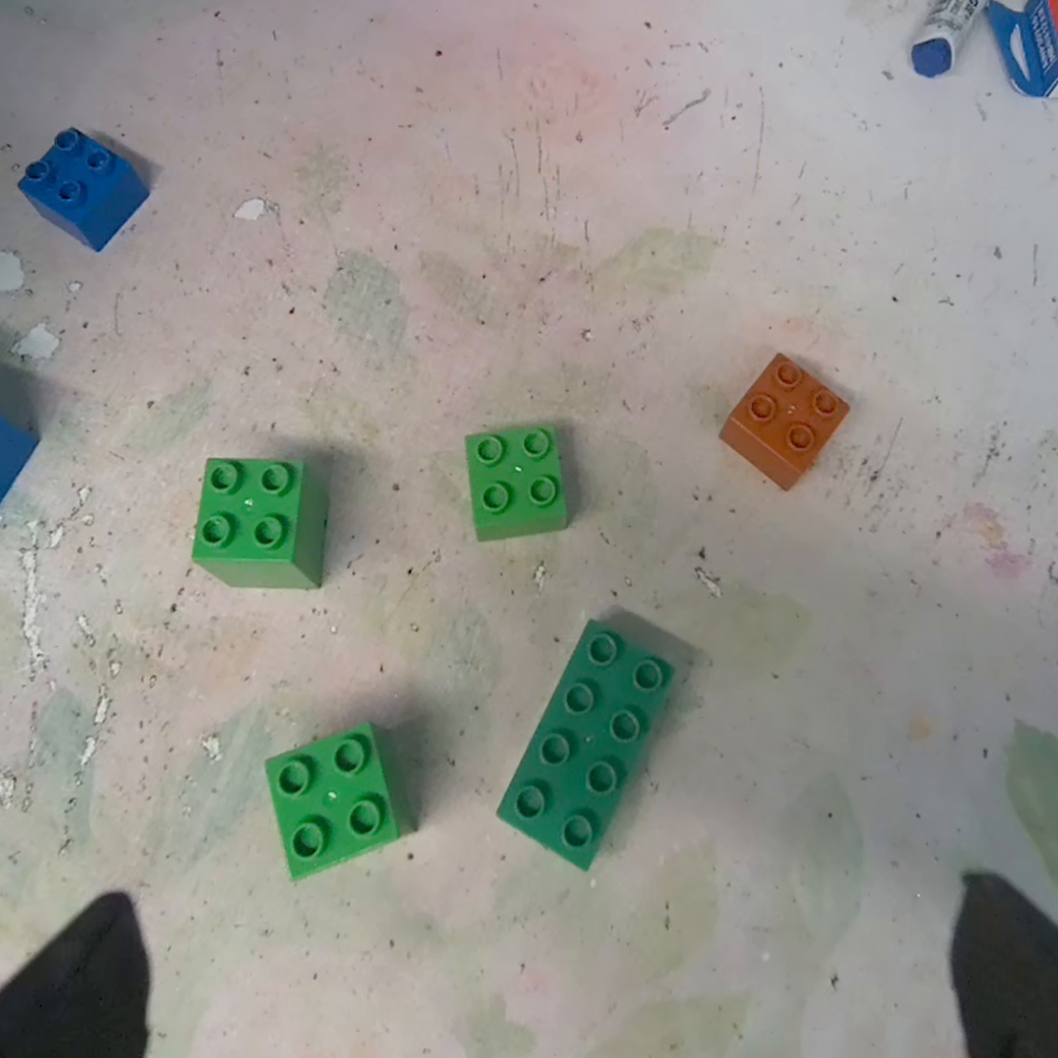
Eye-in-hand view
Input: When the long green brick at (607,703) is moved to the orange brick at (788,411), is the motion up or down in the image?
Output: up
Input: Given that the blue brick at (79,184) won't move, must the orange brick at (788,411) go left or right to reach it?
Output: left
Input: left or right: which way does the orange brick at (788,411) go to reach the long green brick at (607,703)?
Output: left
Input: Would the long green brick at (607,703) be too wide for fingers opened to 10 mm?
Output: yes
Input: On the screen, to get to the long green brick at (607,703), which vertical direction does the blue brick at (79,184) need to take?
Output: down
